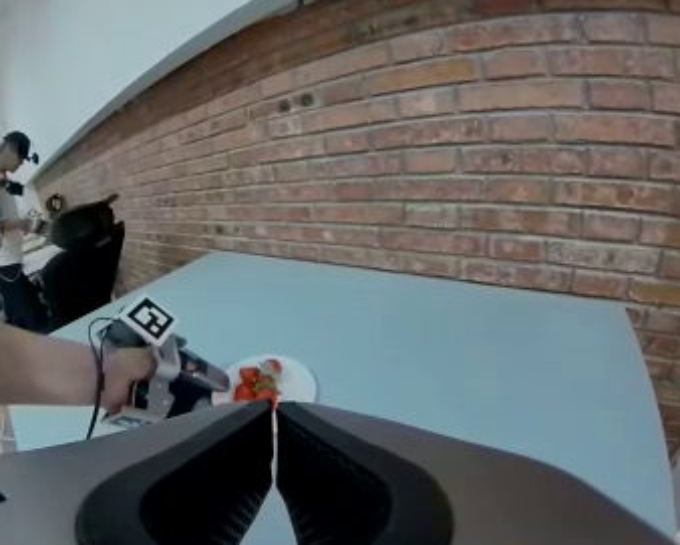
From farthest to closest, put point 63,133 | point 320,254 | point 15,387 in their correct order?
point 63,133
point 320,254
point 15,387

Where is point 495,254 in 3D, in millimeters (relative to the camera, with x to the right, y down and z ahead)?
(329, -35, 630)

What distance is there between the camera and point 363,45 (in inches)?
22.03

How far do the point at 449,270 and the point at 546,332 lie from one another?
25.0 cm

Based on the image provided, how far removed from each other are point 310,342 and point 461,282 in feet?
1.208

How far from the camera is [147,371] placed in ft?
0.996

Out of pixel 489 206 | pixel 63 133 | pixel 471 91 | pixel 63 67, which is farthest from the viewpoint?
pixel 63 133

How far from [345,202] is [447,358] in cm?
43.9

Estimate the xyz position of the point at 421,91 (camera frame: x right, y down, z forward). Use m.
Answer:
(0.175, -0.357, 0.559)

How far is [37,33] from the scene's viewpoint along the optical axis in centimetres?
97.7

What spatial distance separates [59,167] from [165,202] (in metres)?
1.794

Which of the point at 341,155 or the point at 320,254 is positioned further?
the point at 320,254

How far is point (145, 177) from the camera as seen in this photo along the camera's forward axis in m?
1.148

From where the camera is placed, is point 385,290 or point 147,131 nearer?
point 385,290

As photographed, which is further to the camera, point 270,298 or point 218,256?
point 218,256

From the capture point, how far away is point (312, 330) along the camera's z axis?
1.919 ft

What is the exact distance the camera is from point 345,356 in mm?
510

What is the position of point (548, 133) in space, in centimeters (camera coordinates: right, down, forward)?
(38.7, -24.1, 49.0)

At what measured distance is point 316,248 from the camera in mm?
849

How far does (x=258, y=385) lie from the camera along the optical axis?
418 millimetres

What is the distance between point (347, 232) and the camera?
78.2cm

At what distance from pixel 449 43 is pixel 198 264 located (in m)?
0.942

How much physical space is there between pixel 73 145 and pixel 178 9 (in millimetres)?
1666
